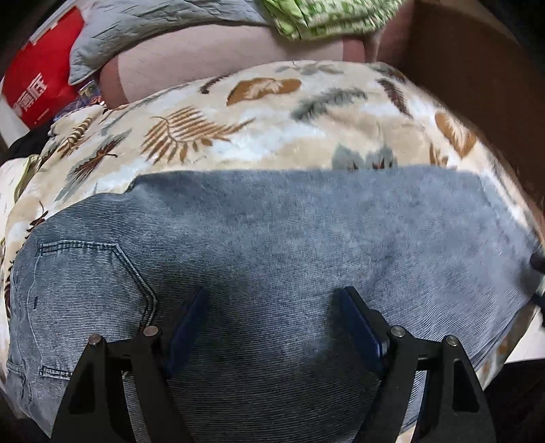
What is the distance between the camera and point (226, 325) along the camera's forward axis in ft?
0.356

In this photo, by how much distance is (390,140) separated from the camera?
0.634ft

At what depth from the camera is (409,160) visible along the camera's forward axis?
0.179 m

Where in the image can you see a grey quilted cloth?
(136,24)

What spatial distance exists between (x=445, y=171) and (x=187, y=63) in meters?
0.580

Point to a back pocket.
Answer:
[85,272]

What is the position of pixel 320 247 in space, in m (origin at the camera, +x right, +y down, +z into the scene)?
(0.032, 0.008, 0.136)

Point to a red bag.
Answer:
(37, 85)

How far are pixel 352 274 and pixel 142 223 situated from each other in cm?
15.5

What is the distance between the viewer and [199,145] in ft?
0.695

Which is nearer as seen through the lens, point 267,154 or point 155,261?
point 155,261

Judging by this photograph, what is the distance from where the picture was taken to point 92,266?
118mm

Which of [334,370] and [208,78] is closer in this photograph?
[334,370]

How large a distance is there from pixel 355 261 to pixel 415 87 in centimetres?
57.7

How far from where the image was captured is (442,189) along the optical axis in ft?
0.511

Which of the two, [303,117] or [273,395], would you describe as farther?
[303,117]

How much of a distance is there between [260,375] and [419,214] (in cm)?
17.0

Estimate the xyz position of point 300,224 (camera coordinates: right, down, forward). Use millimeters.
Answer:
(20, -7, 144)

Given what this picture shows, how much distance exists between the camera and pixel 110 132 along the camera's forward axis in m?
0.272

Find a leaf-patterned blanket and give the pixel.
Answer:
(272, 129)

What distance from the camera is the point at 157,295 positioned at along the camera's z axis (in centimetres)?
11.5
